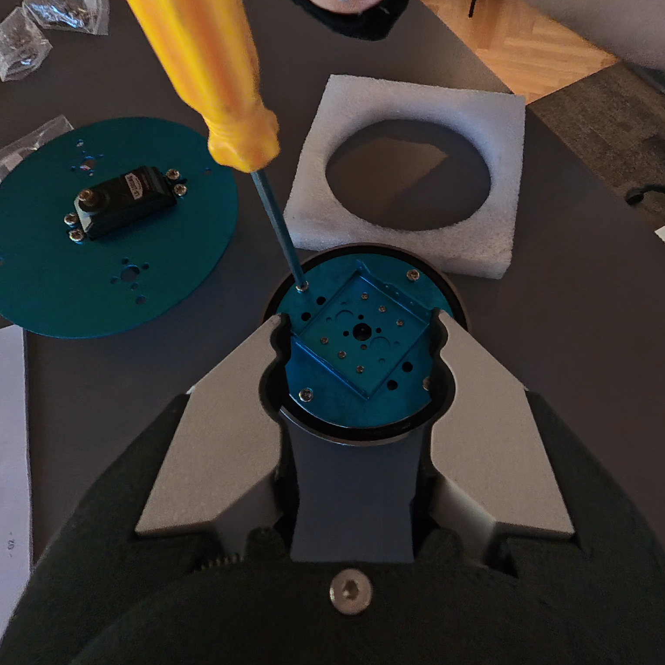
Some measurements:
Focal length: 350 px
Query: What's the distance from my viewpoint to pixel column 343, row 565?
A) 5.2 centimetres B) 2.4 centimetres
Result: A)
Query: I'm trying to figure out if pixel column 5, row 533 or pixel column 119, row 20 is closer to the camera. Which?
A) pixel column 119, row 20 B) pixel column 5, row 533
Result: B)
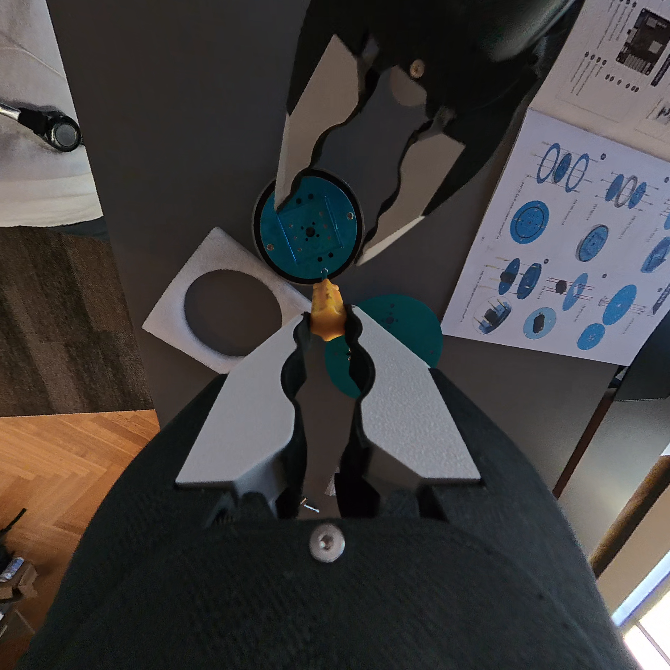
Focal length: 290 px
Query: What's the distance from my viewpoint to pixel column 262, row 396?
A) 5.4 centimetres B) 8.5 centimetres
Result: B)
Query: I'm trying to figure out if pixel column 41, row 564 or pixel column 140, row 462 is closer to the camera. Which?
A) pixel column 41, row 564 B) pixel column 140, row 462
Result: B)
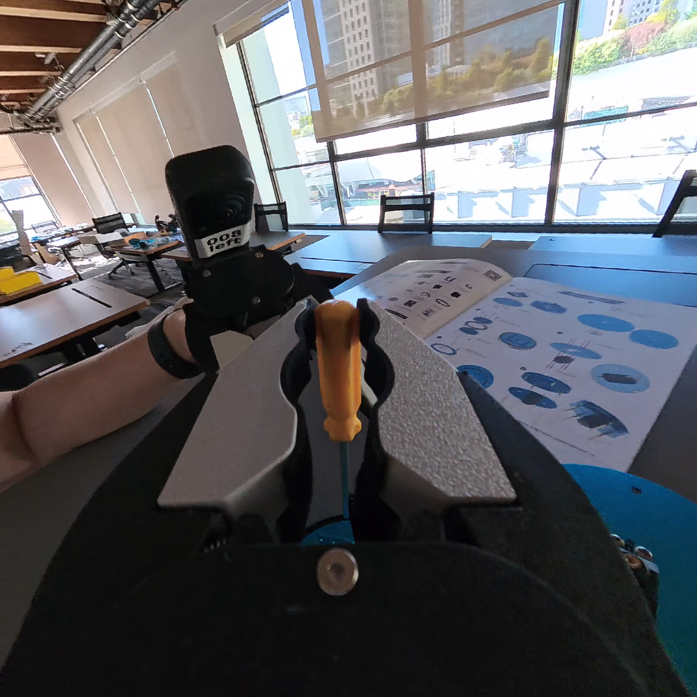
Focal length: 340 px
Query: What's the distance from my viewpoint to pixel column 517, row 178?
A) 311.8 centimetres B) 142.0 centimetres C) 64.7 centimetres
Result: A)
Query: I'm trying to figure out if pixel column 447, row 300 or pixel column 546, row 127 is closer to the camera. Which?
A) pixel column 546, row 127 B) pixel column 447, row 300
Result: B)
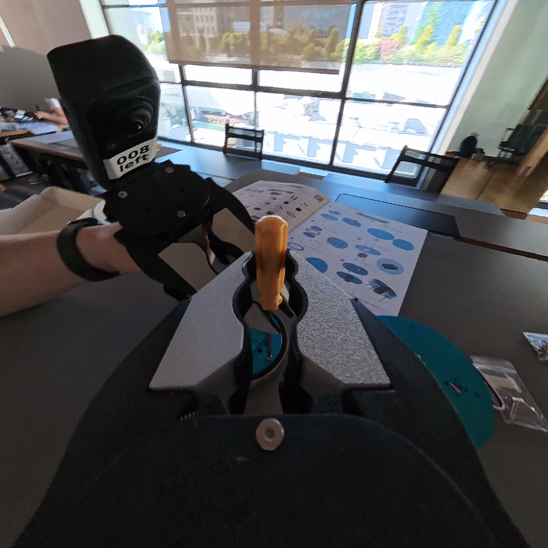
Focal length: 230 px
Query: What's the distance from my viewpoint to pixel column 391, row 72?
A) 67.6 centimetres B) 131.9 centimetres C) 34.7 centimetres D) 257.4 centimetres
Result: D)
Query: I'm trying to figure out if pixel column 129, row 219 or pixel column 353, row 41 is closer to the camera. Which?
A) pixel column 353, row 41 B) pixel column 129, row 219
Result: B)
